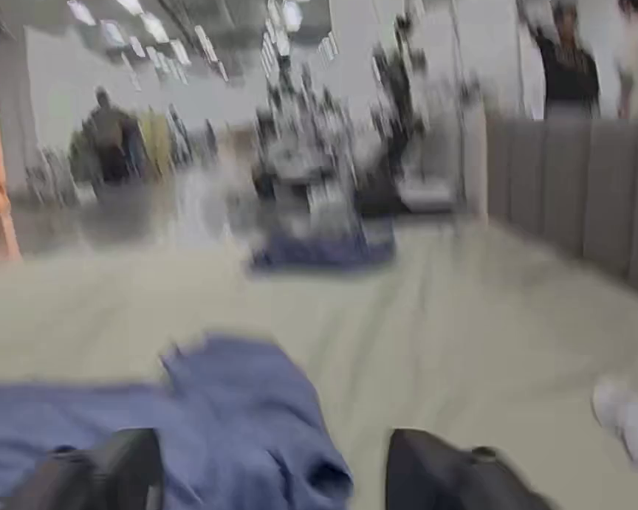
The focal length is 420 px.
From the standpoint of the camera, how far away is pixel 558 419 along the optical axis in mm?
440

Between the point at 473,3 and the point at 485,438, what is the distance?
11.425 feet

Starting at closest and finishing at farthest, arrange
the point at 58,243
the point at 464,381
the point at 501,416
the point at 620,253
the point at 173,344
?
the point at 501,416 → the point at 464,381 → the point at 173,344 → the point at 620,253 → the point at 58,243

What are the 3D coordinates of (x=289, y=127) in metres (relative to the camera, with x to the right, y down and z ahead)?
(-0.299, -1.349, 4.301)

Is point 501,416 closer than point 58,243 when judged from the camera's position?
Yes

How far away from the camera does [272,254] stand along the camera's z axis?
1.012 m

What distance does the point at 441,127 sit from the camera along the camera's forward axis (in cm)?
399.8

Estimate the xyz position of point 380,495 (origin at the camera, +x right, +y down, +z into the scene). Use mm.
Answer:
(64, 228, 358)

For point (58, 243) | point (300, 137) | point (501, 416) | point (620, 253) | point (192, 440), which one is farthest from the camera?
point (300, 137)

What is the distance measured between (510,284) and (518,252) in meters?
0.251

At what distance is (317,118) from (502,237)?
3386 millimetres

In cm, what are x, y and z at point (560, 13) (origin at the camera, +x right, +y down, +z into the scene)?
(182.3, -175.2, 246.0)

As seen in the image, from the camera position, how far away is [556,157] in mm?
960

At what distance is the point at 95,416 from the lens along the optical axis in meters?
0.442

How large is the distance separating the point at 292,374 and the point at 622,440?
42.2cm

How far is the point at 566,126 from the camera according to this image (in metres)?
0.906

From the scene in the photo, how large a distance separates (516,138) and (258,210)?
127.53 inches

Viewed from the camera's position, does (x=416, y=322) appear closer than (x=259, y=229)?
Yes

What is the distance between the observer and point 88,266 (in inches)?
42.58

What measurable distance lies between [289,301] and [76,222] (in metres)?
4.353

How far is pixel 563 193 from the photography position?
954 millimetres

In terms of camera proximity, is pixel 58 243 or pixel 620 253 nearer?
pixel 620 253

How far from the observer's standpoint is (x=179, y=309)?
78.6 cm
